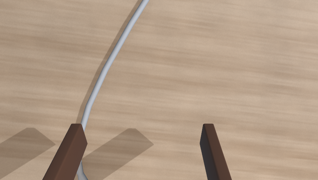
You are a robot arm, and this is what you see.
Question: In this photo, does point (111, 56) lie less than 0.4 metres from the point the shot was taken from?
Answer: yes

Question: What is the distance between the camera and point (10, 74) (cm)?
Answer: 15 centimetres

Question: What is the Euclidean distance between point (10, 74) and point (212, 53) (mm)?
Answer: 161 millimetres

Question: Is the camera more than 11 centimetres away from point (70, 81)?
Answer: yes

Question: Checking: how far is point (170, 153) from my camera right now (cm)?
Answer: 16 centimetres

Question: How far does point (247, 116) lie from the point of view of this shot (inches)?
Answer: 7 inches

